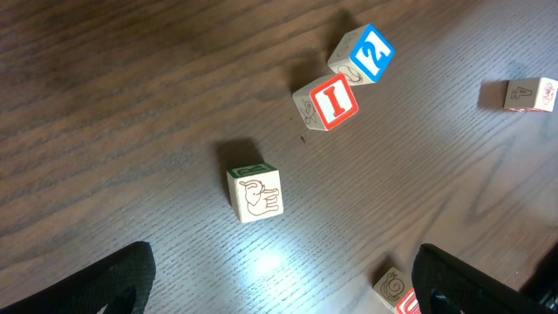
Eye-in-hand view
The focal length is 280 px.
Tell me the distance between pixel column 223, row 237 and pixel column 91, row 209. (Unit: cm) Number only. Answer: 8.7
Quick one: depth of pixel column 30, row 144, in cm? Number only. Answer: 15.9
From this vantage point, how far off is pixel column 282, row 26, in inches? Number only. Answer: 7.9
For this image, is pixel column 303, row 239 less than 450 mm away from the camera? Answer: yes
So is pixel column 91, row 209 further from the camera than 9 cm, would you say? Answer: yes
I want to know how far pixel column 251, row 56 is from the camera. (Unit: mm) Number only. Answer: 196
